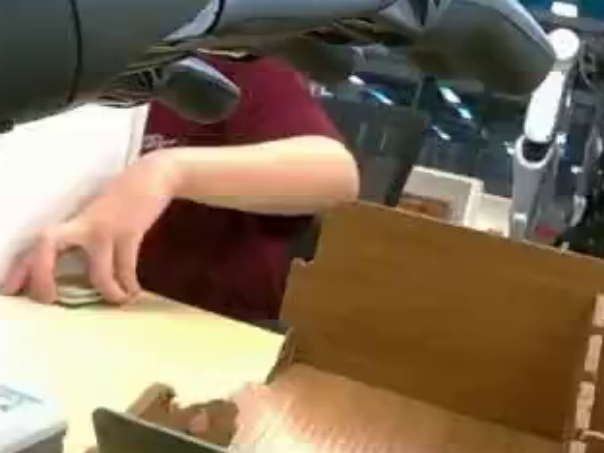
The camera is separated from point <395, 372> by 27.7 centimeters.
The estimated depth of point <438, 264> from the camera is 27.1 centimeters.
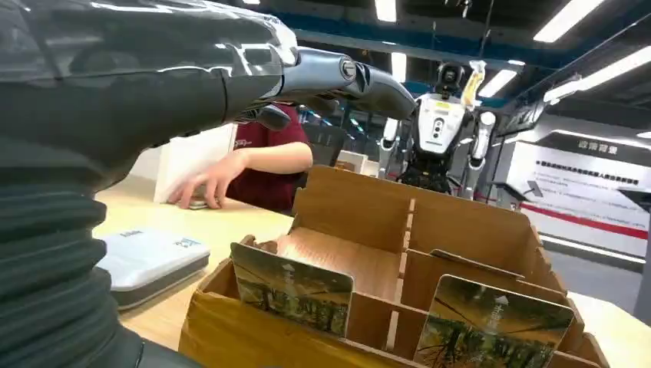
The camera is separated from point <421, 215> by 28.0 centimeters.
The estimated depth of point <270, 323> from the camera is 15.0 centimeters.
